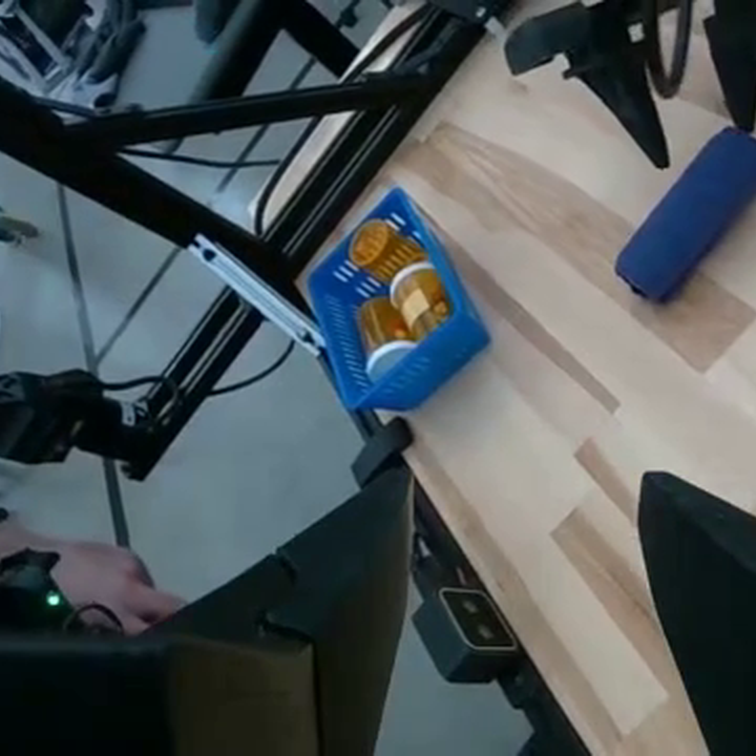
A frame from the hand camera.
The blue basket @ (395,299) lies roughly 16.8 inches from the fingertips.
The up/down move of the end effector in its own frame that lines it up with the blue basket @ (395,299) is 2.7 inches down.
